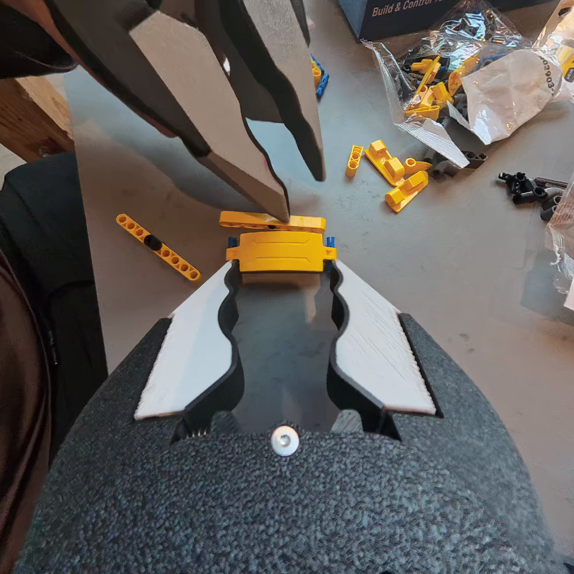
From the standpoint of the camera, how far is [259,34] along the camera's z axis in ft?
0.334

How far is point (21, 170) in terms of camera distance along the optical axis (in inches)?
11.90

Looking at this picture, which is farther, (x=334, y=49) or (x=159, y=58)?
(x=334, y=49)

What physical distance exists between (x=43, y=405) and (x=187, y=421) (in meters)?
0.246

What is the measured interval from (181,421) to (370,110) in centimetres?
23.9

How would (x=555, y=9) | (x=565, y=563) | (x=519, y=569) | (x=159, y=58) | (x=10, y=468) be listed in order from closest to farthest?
(x=519, y=569) → (x=159, y=58) → (x=565, y=563) → (x=10, y=468) → (x=555, y=9)

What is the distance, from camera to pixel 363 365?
7.3 cm

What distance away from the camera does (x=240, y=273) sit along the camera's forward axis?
0.517ft

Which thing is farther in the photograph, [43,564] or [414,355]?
[414,355]

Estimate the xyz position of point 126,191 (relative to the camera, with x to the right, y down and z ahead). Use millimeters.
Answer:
(-117, -69, 174)

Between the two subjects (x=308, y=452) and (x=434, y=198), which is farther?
(x=434, y=198)

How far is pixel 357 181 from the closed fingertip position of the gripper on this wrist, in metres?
0.086

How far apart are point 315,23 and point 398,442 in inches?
12.61

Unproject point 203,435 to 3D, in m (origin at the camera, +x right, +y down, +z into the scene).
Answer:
(-0.018, 0.032, 0.052)

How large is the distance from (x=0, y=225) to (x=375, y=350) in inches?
16.34

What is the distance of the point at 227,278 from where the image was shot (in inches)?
4.59

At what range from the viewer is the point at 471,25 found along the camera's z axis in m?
0.184

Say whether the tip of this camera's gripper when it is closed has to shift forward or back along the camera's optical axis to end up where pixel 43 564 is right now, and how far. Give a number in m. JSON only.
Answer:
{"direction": "back", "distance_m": 0.113}

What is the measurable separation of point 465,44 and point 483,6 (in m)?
0.050

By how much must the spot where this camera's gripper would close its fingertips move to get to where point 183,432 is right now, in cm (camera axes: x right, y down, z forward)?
(-2.5, 5.0, -9.3)

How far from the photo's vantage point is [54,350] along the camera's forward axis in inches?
9.20

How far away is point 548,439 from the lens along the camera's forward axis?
0.434 feet

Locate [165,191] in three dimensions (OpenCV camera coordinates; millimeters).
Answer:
(-88, -69, 174)

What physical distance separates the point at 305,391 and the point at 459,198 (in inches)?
6.71

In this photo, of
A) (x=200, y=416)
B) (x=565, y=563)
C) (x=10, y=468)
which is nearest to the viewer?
(x=200, y=416)

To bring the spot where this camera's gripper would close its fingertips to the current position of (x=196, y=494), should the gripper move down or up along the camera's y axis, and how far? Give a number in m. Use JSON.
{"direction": "down", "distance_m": 0.052}

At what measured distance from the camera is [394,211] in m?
0.170
